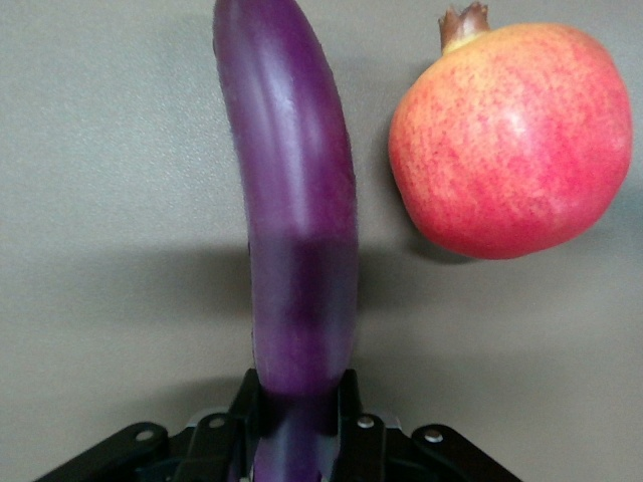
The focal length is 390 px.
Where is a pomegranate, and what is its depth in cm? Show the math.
Pixel: (512, 141)
Endpoints: (479, 258), (542, 23)
Size in pixels = sqrt((542 - 479)**2 + (258 - 23)**2) = 243 px
Physical size ~ 7.6 cm
Distance = focal length * physical size / size in pixels = 390 * 7.6 / 243 = 12.2 cm
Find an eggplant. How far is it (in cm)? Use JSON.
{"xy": [297, 230], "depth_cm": 11.7}
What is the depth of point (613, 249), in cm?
19.7
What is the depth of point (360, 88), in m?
0.165
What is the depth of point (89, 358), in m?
0.155
